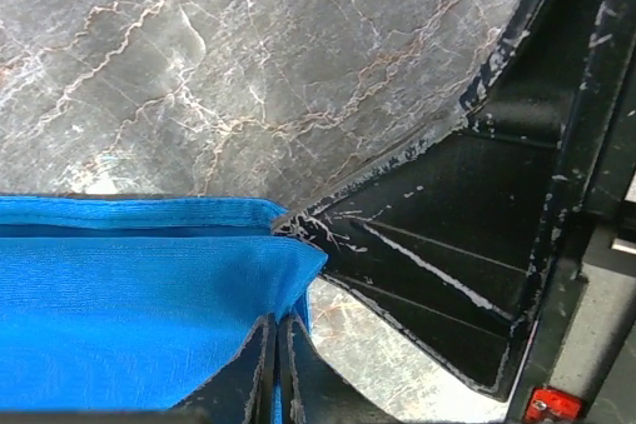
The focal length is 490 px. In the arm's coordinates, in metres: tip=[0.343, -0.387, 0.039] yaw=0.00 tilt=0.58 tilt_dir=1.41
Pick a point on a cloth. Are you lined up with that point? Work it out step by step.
Cloth: pixel (19, 302)
Spot straight below the gripper: (275, 315)
Error right in the picture ≈ -0.080 m
Error up in the picture ≈ 0.006 m
Picture right, in the arm's axes = (cos(yaw), sin(yaw)) = (cos(0.00), sin(0.00)) = (1.000, 0.000)
Picture up, in the arm's axes = (-sin(yaw), cos(yaw)) = (0.000, 1.000)
Move = error right × picture right + error up × picture up = -0.080 × (1.000, 0.000) + 0.006 × (0.000, 1.000) = (-0.080, 0.006) m
Goal = tip + move = (0.343, -0.387) + (-0.080, 0.006) = (0.263, -0.381) m
Distance to move = √((-0.080)² + 0.006²) = 0.080 m
Lined up (within 0.02 m)? 0.080 ≥ 0.02, so no
